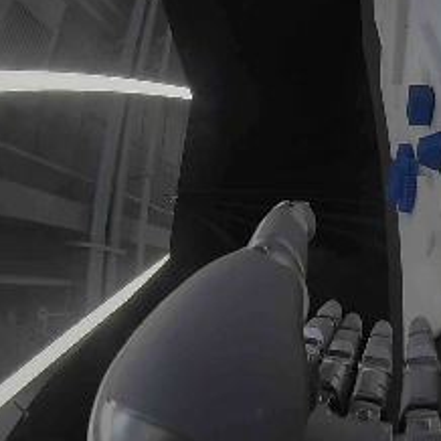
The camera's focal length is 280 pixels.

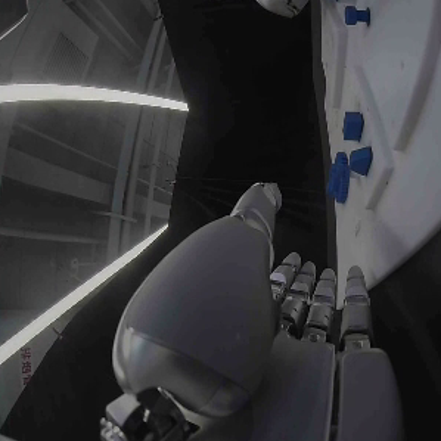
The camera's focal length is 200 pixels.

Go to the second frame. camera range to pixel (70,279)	1.9 m.
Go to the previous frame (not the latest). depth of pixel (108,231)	2.4 m.
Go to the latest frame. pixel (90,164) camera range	2.1 m.
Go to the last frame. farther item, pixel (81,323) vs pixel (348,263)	Pixel (81,323).
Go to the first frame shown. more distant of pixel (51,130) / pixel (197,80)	Pixel (51,130).
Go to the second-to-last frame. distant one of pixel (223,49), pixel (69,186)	Pixel (69,186).
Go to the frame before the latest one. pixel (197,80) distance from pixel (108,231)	1.4 m.
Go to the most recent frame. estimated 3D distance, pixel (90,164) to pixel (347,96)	2.6 m.
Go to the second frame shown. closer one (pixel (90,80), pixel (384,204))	Pixel (384,204).
